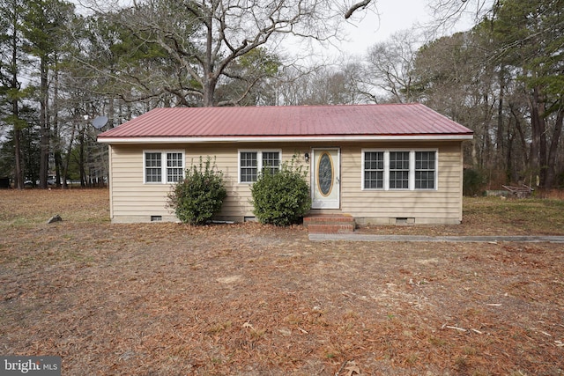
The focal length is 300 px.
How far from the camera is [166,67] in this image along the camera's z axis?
21.9 metres

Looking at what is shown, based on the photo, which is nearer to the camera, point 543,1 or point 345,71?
point 543,1

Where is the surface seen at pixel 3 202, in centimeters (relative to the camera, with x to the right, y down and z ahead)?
(-1377, 70, 1494)

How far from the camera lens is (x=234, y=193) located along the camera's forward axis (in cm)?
942

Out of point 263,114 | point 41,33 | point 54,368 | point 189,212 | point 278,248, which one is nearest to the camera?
point 54,368

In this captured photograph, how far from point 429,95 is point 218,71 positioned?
15883mm

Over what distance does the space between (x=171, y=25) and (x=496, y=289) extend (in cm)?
1771

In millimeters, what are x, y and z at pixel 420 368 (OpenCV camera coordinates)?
(1074, 1398, 2342)

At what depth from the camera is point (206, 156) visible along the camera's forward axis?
946 cm

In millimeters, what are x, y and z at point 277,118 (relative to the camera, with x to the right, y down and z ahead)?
(-168, -2407, 10461)

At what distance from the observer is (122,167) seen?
952cm

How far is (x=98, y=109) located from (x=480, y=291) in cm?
2826

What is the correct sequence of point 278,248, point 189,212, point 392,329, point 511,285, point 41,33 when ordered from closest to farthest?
point 392,329 → point 511,285 → point 278,248 → point 189,212 → point 41,33

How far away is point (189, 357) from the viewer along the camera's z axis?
248 cm

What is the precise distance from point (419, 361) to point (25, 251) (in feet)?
23.2

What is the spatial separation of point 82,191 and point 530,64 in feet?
92.9

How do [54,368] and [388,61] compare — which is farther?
[388,61]

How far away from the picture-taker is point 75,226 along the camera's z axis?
28.7 ft

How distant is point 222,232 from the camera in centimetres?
802

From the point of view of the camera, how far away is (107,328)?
2.98 m

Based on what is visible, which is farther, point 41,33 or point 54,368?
point 41,33

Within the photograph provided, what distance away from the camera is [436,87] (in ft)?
71.5

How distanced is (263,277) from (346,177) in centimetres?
547
